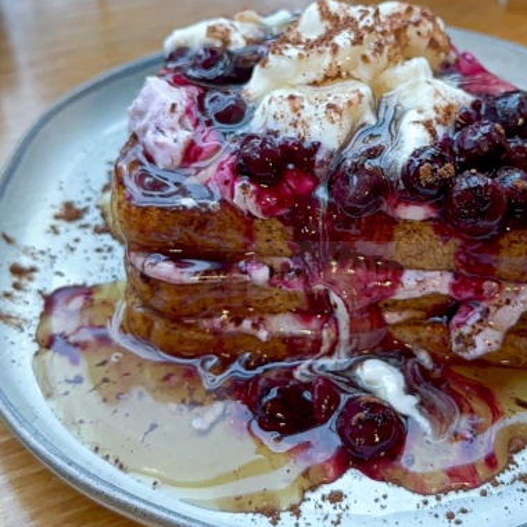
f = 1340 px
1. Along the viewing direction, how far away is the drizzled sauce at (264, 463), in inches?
~11.8 in
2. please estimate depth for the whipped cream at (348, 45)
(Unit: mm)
~331 mm
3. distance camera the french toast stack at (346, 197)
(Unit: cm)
~30.5 cm
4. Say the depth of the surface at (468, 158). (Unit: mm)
~309 mm
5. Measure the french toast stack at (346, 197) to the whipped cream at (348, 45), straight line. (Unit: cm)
~4.7 cm
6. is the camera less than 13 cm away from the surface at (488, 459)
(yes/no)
no
